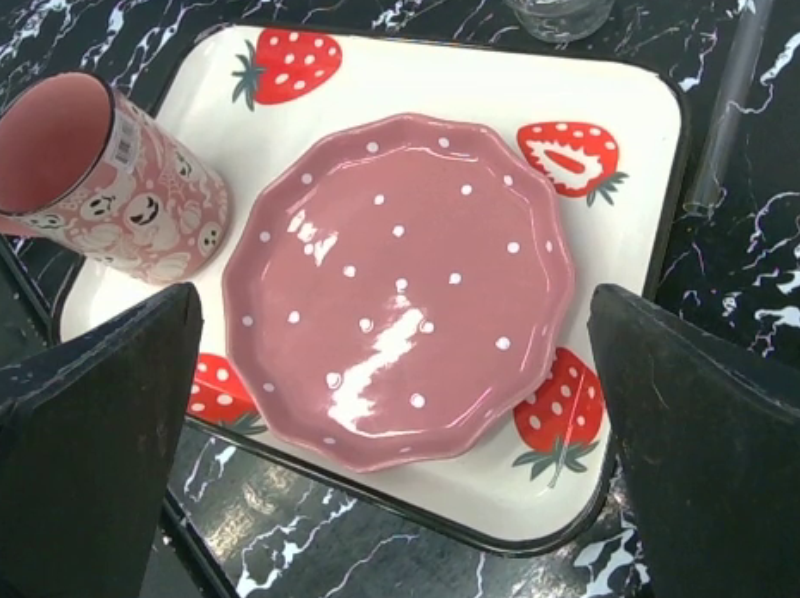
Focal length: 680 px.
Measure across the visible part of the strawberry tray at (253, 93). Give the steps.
Physical span ~ 26.9 cm
Edges: (381, 504), (429, 43)
Apparent span = sqrt((429 - 381)**2 + (504 - 43)**2) = 463 px
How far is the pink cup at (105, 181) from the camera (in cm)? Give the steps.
Physical span ~ 8.0 cm
Edges: (59, 243), (151, 120)
Apparent span = sqrt((151 - 59)**2 + (243 - 120)**2) = 154 px
Distance from the camera = focal length * physical span / apparent span = 680 * 8.0 / 154 = 35.3 cm
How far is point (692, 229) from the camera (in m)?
0.346
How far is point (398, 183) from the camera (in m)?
0.395
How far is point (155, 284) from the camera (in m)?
0.423
